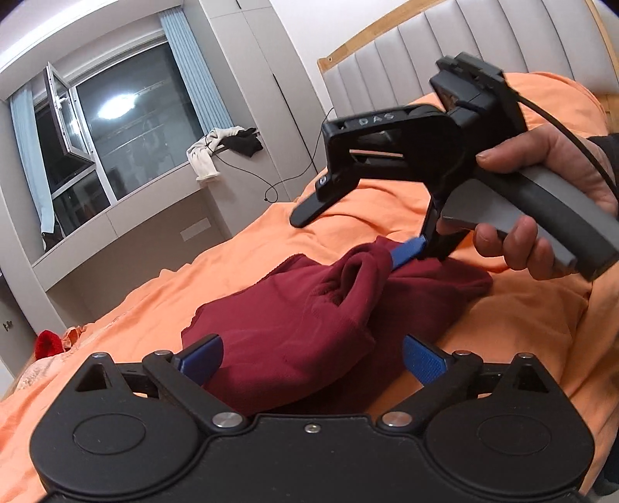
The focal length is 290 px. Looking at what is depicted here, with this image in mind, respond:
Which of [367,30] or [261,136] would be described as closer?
[367,30]

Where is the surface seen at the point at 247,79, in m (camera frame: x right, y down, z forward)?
(-0.464, -1.293, 1.651)

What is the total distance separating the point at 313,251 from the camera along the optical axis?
45.1 centimetres

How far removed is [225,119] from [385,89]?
1.441 metres

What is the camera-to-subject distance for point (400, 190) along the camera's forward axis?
48.4cm

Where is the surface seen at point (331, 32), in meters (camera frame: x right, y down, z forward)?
(0.108, -1.482, 1.378)

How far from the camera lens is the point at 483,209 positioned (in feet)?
0.539

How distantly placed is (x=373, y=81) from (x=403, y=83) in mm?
184

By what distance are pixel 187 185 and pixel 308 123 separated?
954mm

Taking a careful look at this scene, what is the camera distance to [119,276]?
1925 millimetres

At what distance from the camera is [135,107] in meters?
2.005

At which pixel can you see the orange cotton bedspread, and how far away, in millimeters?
(522, 333), 160 millimeters

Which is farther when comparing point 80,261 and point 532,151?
point 80,261

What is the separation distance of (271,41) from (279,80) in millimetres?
359

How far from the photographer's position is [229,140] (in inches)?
66.98

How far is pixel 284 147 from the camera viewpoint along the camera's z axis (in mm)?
1870

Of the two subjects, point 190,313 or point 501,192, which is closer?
point 501,192

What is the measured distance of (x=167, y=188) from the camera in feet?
5.199
